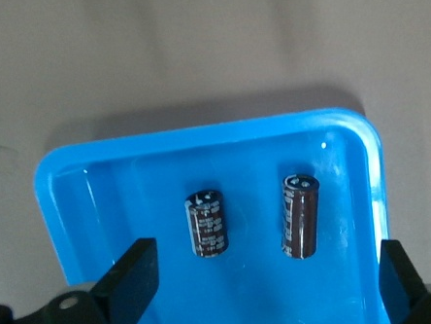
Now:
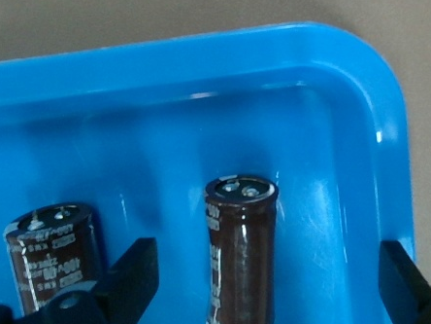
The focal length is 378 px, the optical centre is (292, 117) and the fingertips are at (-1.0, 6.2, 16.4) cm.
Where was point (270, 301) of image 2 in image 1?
[314, 238]
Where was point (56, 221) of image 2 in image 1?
[207, 199]
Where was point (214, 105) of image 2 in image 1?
[283, 141]
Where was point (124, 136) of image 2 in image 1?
[235, 158]
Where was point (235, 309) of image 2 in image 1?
[298, 241]
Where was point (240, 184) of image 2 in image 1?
[299, 180]
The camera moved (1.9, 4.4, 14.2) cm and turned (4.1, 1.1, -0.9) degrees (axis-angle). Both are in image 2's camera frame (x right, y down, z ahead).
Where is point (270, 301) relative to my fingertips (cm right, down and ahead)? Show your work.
Same point in image 1: (314, 238)
Lens distortion: small
Without the rotation = (314, 238) rotated by (-4.1, -1.1, 0.9) degrees = (305, 269)
Parallax in x = 305 - 270 = 35 px
Pixels from centre = 305 - 292 = 13 px
Depth = (focal length × move right - pixels from centre × move ahead) / parallax = (378 × 1.9 - 13 × 14.2) / 35 = (718.2 - 184.6) / 35 = 533.6 / 35 = 15.2 cm
Right of the camera = (x - centre x) × depth / focal length = (270 - 292) × 15.2 / 378 = -0.9 cm
Down from the camera = (y - centre y) × depth / focal length = (301 - 117) × 15.2 / 378 = 7.4 cm
From the fingertips = (right, down, depth) - fingertips = (-0.9, 7.4, 15.2) - (-1.0, 6.2, 16.4) = (0.1, 1.2, -1.2) cm
If I closed now, would that point be between the fingertips? maybe
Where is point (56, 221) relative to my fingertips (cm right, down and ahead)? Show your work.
Same point in image 1: (207, 199)
Lens distortion: small
Without the rotation = (207, 199) rotated by (-4.1, -1.1, 0.9) degrees = (196, 227)
Parallax in x = 196 - 56 = 140 px
Pixels from centre = 196 - 292 = -96 px
Depth = (focal length × move right - pixels from centre × move ahead) / parallax = (378 × 1.9 - (-96) × 14.2) / 140 = (718.2 - (-1363.2)) / 140 = 2081.4 / 140 = 14.9 cm
Right of the camera = (x - centre x) × depth / focal length = (56 - 292) × 14.9 / 378 = -9.3 cm
Down from the camera = (y - centre y) × depth / focal length = (221 - 117) × 14.9 / 378 = 4.1 cm
From the fingertips = (right, down, depth) - fingertips = (-9.3, 4.1, 14.9) - (-1.0, 6.2, 16.4) = (-8.3, -2.1, -1.5) cm
If I closed now, would that point be between the fingertips? no
